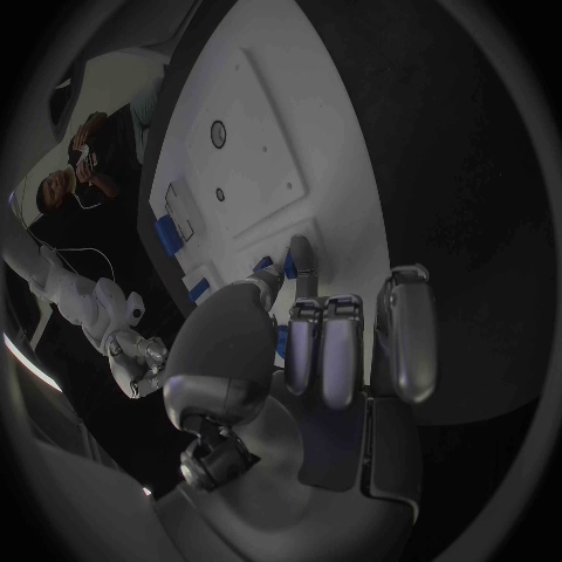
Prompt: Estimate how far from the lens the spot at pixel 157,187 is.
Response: 22.6 cm

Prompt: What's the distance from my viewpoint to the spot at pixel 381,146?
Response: 8.1 cm

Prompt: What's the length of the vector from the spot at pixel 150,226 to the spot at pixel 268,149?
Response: 45.7 cm

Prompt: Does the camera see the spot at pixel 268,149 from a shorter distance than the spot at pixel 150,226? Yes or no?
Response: yes

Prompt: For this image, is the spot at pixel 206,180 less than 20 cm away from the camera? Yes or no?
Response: yes

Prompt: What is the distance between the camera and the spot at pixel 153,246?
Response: 40.5 cm

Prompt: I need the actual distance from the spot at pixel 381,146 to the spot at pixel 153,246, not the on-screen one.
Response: 58.8 cm

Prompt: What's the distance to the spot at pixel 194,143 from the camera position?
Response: 13.1 cm

